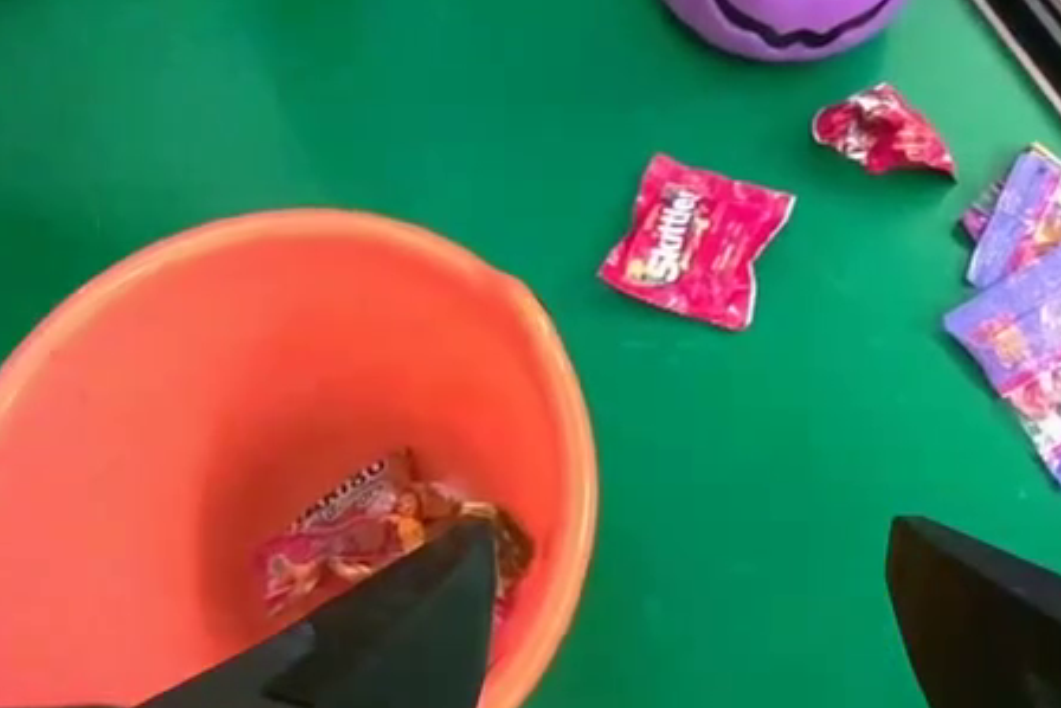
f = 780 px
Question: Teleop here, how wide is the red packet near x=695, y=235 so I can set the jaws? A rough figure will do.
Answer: 6 centimeters

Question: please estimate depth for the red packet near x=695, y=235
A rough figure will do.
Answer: 37 centimeters

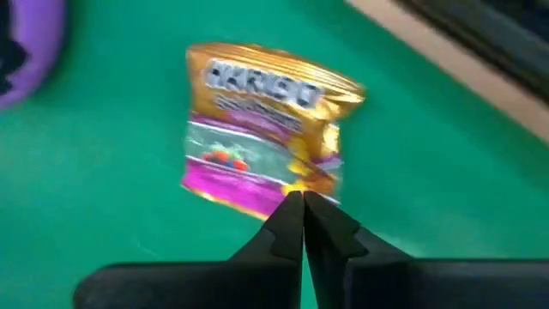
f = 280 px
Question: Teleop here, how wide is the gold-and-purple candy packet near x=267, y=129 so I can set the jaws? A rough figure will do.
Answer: 7 centimeters

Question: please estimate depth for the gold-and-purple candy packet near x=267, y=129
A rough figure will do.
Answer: 11 centimeters

